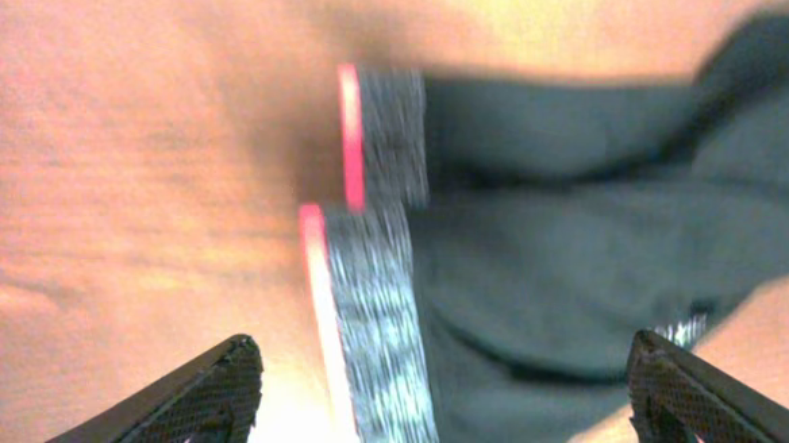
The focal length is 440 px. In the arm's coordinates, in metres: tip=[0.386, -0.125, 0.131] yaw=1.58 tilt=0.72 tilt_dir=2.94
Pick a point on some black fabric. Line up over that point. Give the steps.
Black fabric: at (638, 199)
Spot straight below the gripper: (386, 331)
Gap right in the picture: about 0.149 m
Gap up in the picture: about 0.076 m
Picture right, in the arm's axes = (cos(yaw), sin(yaw)) = (cos(1.58), sin(1.58)) = (-0.009, 1.000)
Picture up, in the arm's axes = (-sin(yaw), cos(yaw)) = (-1.000, -0.009)
Move = gap right * picture right + gap up * picture up = 0.149 * (-0.009, 1.000) + 0.076 * (-1.000, -0.009) = (-0.077, 0.148) m
New position = tip + move = (0.386, -0.125) + (-0.077, 0.148) = (0.309, 0.023) m
Length of the move = sqrt((-0.077)^2 + 0.148^2) = 0.167 m
Lined up already (within 0.02 m)? 0.167 >= 0.02, so no
